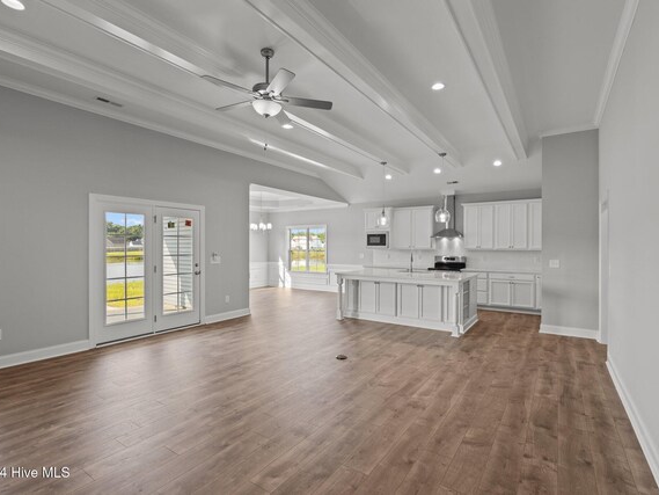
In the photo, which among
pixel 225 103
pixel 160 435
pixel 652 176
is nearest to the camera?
pixel 652 176

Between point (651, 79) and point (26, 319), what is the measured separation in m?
6.14

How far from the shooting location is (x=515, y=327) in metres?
5.92

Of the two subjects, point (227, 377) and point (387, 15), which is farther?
point (227, 377)

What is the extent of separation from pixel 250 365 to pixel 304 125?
10.1 feet

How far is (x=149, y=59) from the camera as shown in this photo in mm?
3498

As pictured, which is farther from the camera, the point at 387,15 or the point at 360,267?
the point at 360,267

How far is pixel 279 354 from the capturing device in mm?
4498

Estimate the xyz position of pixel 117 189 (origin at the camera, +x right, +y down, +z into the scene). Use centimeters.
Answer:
(-293, -80, 497)

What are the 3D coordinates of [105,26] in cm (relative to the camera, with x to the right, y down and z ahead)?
(-169, -168, 273)

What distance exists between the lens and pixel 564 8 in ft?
8.81

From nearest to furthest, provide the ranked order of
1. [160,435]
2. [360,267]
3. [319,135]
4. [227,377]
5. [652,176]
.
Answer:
[652,176]
[160,435]
[227,377]
[319,135]
[360,267]

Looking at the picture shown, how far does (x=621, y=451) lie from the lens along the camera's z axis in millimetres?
2349

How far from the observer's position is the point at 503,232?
7.64m

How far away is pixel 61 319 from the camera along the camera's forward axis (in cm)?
443

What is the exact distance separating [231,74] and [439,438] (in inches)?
147

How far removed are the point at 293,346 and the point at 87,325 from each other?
2.68m

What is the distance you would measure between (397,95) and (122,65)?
289 cm

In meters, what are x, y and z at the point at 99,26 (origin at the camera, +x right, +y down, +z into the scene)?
(-1.75, -1.68, 2.73)

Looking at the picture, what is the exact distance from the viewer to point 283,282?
39.4ft

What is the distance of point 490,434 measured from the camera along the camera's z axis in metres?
2.57

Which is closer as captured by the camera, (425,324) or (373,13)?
(373,13)

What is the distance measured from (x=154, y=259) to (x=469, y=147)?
18.6ft
